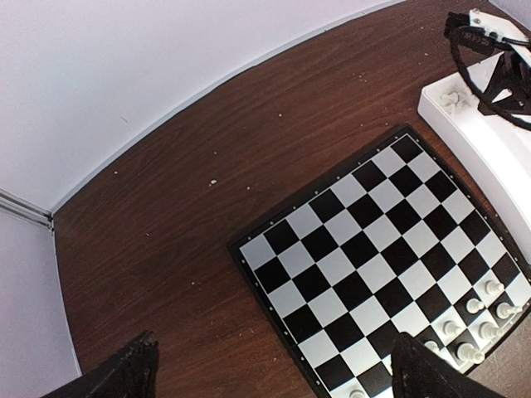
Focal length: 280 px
### Would you say the small white nub at (474, 306) is left or right of the gripper?
[1] left [2] right
[2] right

### The white pawn at (467, 352) - right of the hand or not?
[1] No [2] Yes
[2] Yes

### Forward gap along the gripper's pointing direction between gripper tips and the white pawn at (467, 352)?
[1] 0.8cm [2] 3.4cm [3] 1.7cm [4] 7.0cm
[4] 7.0cm

### From this vantage point, how far off is the small white nub at (474, 306)?
[1] 22.9cm [2] 91.7cm [3] 45.8cm
[1] 22.9cm

